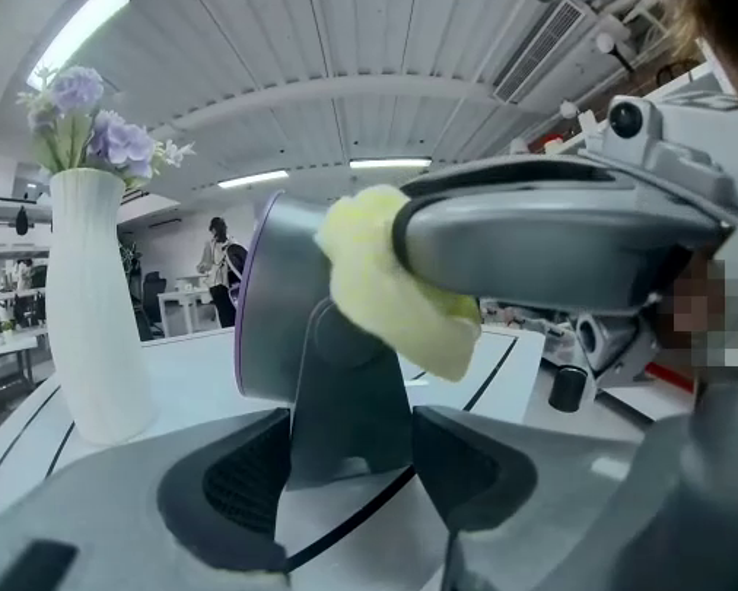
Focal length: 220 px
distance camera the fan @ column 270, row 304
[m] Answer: 0.088 meters
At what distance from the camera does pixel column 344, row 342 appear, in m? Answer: 0.089 meters
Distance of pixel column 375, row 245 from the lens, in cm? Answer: 9.3 centimeters
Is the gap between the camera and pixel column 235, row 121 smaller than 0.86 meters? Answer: no
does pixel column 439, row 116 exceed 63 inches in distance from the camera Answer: yes
